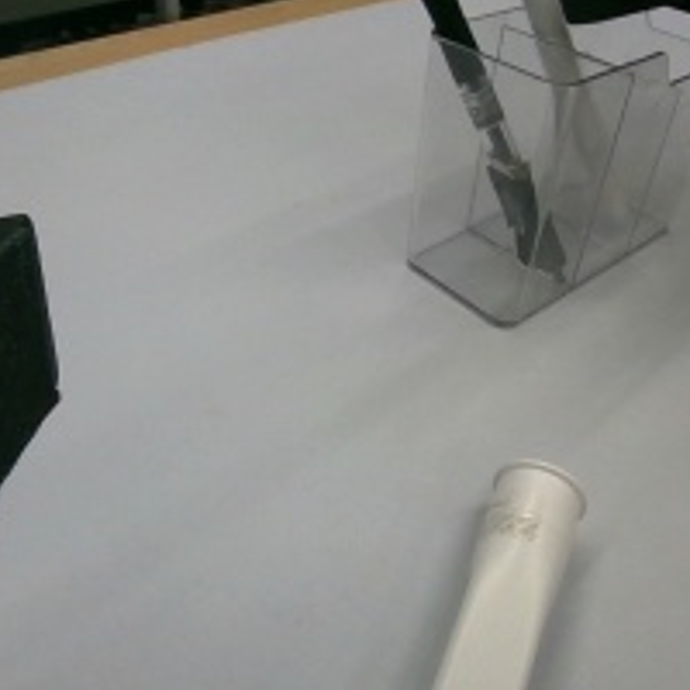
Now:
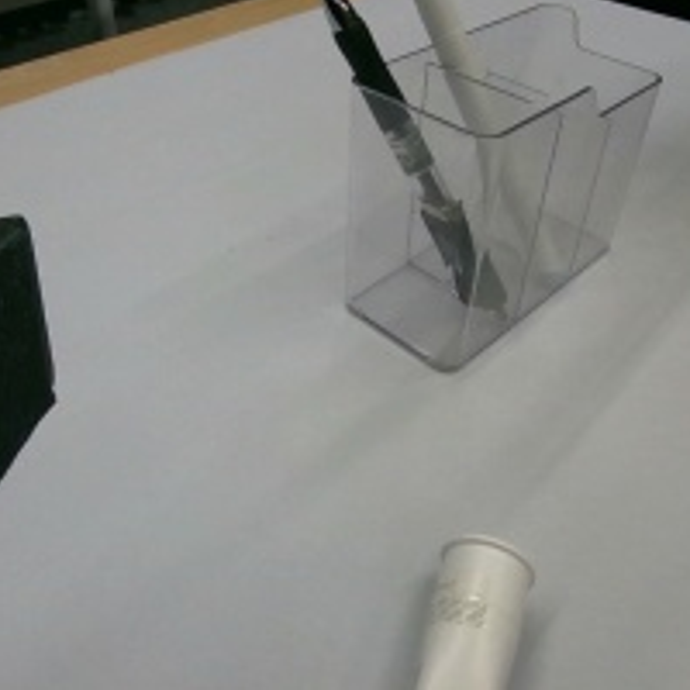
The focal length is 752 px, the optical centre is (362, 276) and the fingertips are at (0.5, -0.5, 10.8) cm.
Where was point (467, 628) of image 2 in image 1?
[520, 541]
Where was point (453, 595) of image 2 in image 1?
[507, 510]
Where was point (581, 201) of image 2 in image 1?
[645, 172]
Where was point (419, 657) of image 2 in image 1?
[468, 571]
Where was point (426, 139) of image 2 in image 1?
[498, 95]
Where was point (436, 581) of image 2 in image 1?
[488, 504]
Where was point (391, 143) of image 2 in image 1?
[464, 97]
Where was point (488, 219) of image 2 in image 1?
[555, 173]
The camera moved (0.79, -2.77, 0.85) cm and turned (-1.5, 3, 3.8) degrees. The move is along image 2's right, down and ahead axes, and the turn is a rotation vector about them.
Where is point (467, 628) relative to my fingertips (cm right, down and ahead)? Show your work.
Same point in image 1: (520, 541)
Lens distortion: small
Corrected for the turn = (520, 541) rotated by (1.5, -3, -3.8) degrees = (494, 507)
Parallax in y = 507 − 628 = -121 px
Pixels from centre = 507 − 276 = 231 px
Depth = (focal length × move down − pixels from centre × move ahead) ÷ parallax = (752 × (-2.77) − 231 × 0.85) ÷ (-121) = (-2083.04 − 196.35) ÷ (-121) = -2279.39 ÷ (-121) = 18.8 cm
Right of the camera = (x − centre x) × depth ÷ focal length = (467 − 362) × 18.8 ÷ 752 = 2.6 cm
Down from the camera = (y − centre y) × depth ÷ focal length = (628 − 276) × 18.8 ÷ 752 = 8.8 cm
Offset = (right, down, depth) − fingertips = (2.6, 8.8, 18.8) − (0.5, -0.5, 10.8) = (2.1, 9.3, 8.0) cm
Between the fingers? no
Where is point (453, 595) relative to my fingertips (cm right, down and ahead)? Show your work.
Same point in image 1: (507, 510)
Lens distortion: small
Corrected for the turn = (507, 510) rotated by (1.5, -3, -3.8) degrees = (480, 478)
Parallax in y = 478 − 595 = -117 px
Pixels from centre = 478 − 276 = 202 px
Depth = (focal length × move down − pixels from centre × move ahead) ÷ parallax = (752 × (-2.77) − 202 × 0.85) ÷ (-117) = (-2083.04 − 171.7) ÷ (-117) = -2254.74 ÷ (-117) = 19.3 cm
Right of the camera = (x − centre x) × depth ÷ focal length = (453 − 362) × 19.3 ÷ 752 = 2.3 cm
Down from the camera = (y − centre y) × depth ÷ focal length = (595 − 276) × 19.3 ÷ 752 = 8.2 cm
Offset = (right, down, depth) − fingertips = (2.3, 8.2, 19.3) − (0.5, -0.5, 10.8) = (1.8, 8.7, 8.5) cm
Between the fingers? no
